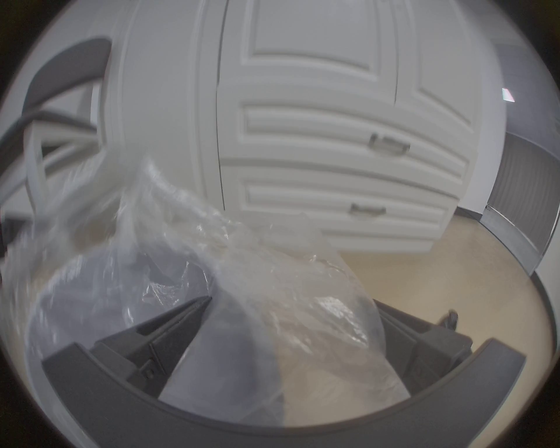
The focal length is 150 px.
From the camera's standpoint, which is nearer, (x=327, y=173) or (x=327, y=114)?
(x=327, y=114)

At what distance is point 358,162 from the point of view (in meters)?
0.314

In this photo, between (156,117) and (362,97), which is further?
(156,117)

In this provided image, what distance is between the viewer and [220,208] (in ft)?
1.329

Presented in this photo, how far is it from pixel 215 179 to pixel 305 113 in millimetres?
263

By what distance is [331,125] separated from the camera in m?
0.276

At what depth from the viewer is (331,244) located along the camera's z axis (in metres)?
0.463

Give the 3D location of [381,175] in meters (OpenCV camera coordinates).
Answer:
(0.252, -0.123, 0.325)

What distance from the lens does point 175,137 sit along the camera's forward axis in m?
0.301

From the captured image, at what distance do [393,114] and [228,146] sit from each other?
1.269 feet

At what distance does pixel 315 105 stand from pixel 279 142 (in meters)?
0.111

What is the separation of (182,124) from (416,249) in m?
0.865

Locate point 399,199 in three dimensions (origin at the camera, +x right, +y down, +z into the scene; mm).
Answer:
(337, -72, 356)

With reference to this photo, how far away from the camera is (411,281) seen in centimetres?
36.5

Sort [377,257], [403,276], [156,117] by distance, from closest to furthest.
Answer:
[156,117], [403,276], [377,257]

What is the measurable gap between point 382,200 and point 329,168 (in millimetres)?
182

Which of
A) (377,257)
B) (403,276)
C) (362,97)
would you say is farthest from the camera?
(377,257)

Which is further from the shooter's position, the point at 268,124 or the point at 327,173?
the point at 327,173

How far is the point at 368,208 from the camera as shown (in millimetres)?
379

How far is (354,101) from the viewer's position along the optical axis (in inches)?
9.56

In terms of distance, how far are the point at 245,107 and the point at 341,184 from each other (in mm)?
280

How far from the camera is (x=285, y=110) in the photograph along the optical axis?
0.267 metres

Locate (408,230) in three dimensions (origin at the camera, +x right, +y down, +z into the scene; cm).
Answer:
(42.9, 1.9, 41.3)
